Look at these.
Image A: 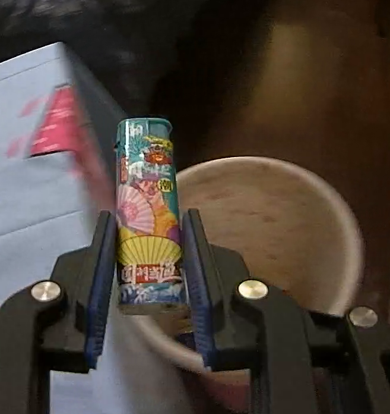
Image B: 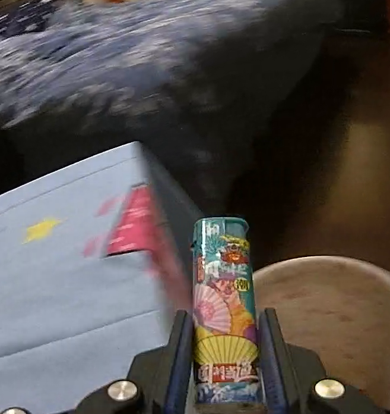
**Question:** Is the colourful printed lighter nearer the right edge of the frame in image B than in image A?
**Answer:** Yes.

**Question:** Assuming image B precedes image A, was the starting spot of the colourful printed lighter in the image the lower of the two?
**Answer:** Yes.

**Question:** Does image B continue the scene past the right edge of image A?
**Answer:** No.

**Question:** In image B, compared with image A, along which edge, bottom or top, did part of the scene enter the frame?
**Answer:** Top.

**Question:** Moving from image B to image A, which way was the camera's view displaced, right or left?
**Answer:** Right.

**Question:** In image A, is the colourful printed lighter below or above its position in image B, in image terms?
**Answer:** Above.

